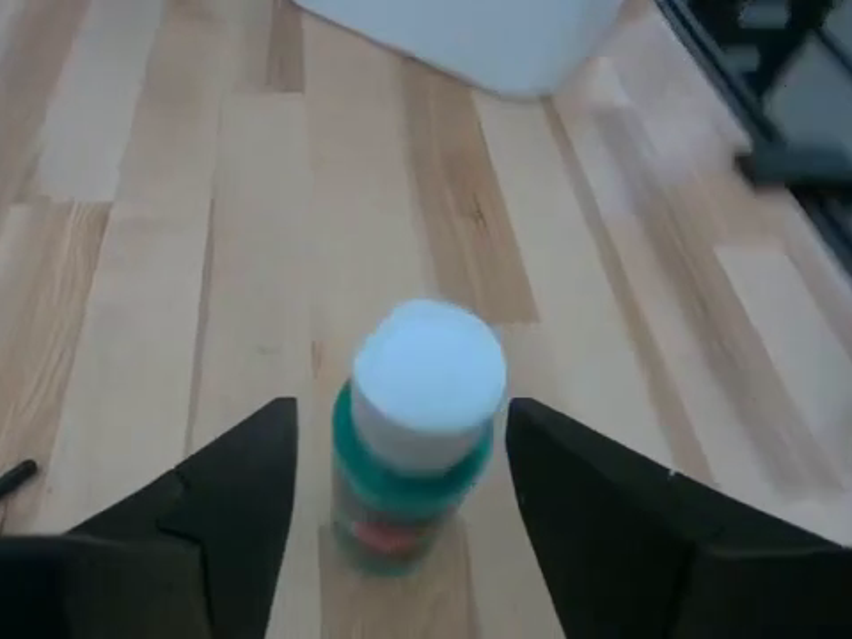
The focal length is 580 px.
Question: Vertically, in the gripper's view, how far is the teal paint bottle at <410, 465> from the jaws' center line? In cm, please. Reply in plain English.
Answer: Moving 0.3 cm down aligns it.

